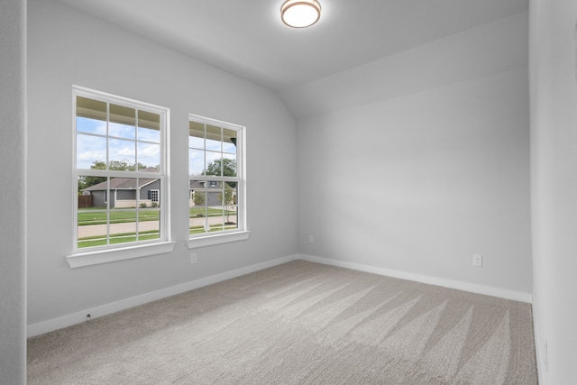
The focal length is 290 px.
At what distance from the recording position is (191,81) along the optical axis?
3479mm

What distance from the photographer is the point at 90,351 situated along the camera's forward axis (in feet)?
6.95

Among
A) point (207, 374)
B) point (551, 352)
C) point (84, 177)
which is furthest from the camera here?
point (84, 177)

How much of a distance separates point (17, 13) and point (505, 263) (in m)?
4.10

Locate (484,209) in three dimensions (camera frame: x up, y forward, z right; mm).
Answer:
(-192, 3297, 2202)

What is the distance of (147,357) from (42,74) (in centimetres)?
237

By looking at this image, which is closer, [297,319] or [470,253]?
[297,319]

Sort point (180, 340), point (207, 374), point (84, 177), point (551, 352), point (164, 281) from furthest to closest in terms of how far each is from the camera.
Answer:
point (164, 281) > point (84, 177) > point (180, 340) > point (207, 374) > point (551, 352)

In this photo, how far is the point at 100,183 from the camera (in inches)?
111

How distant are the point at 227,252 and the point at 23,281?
120 inches

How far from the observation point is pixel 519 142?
121 inches

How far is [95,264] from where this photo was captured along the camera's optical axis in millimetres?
2664

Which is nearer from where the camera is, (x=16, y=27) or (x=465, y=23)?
(x=16, y=27)

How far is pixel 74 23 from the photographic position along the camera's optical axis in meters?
2.56

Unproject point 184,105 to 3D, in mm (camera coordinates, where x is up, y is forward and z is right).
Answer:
(1016, 3410, -1210)

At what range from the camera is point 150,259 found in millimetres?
3082

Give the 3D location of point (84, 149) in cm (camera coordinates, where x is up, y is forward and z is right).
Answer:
(40, 273, -190)

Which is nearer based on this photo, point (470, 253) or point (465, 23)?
point (465, 23)

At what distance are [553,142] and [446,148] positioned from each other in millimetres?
2578

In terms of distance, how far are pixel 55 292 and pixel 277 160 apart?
3.13 metres

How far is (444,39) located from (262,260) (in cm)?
355

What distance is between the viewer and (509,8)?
2.58 m

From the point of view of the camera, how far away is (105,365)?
1.95 metres
